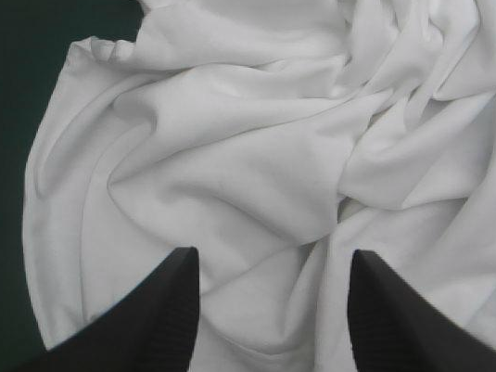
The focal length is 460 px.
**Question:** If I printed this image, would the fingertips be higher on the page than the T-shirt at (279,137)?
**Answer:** No

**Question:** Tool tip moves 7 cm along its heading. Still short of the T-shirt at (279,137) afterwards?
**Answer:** Yes

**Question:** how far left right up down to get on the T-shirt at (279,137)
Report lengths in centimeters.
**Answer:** 0.4 right, then 0.3 up

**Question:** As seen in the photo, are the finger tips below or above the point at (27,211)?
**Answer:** Below

